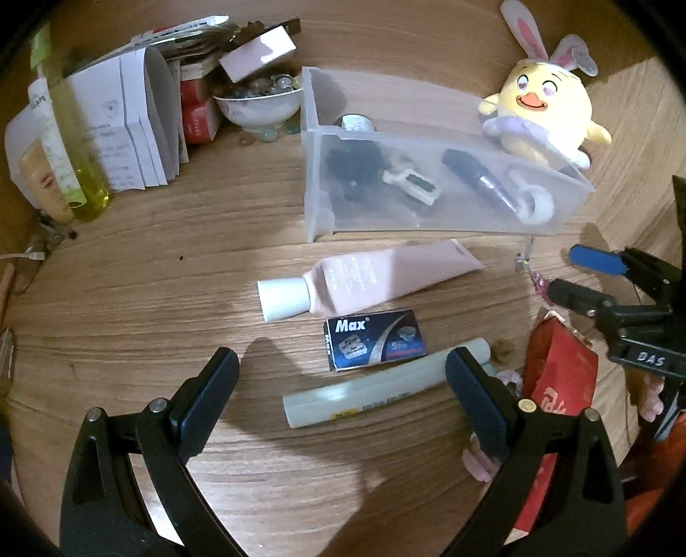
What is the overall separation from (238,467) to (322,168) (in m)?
0.15

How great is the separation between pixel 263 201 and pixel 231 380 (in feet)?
0.45

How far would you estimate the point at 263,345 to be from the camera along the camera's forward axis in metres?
0.13

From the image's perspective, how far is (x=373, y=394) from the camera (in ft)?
0.35

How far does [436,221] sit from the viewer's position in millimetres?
177

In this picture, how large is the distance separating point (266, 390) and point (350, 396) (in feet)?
0.14

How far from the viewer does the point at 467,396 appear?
0.279ft

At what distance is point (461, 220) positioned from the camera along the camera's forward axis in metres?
0.18

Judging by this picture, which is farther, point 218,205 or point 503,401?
point 218,205

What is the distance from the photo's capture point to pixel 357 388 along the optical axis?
107 millimetres

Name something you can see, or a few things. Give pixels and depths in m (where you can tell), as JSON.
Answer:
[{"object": "yellow bunny-eared chick plush", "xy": [545, 116]}, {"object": "clear plastic bin", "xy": [317, 180]}, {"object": "pink tube", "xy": [377, 281], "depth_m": 0.146}, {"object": "pale green tube", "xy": [382, 390], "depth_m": 0.107}, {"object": "yellow bottle", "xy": [71, 142]}, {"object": "blue Max box", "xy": [374, 339], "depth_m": 0.128}]

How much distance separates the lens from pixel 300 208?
0.610 feet

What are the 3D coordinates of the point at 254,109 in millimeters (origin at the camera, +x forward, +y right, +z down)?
(206, -85, -162)

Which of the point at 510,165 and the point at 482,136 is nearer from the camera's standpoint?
the point at 510,165

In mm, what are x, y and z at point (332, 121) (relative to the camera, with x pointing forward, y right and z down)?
(246, -11, -165)

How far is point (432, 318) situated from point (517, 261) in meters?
0.10

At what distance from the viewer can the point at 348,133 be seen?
0.357 feet

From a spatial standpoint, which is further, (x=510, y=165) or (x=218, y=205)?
(x=218, y=205)
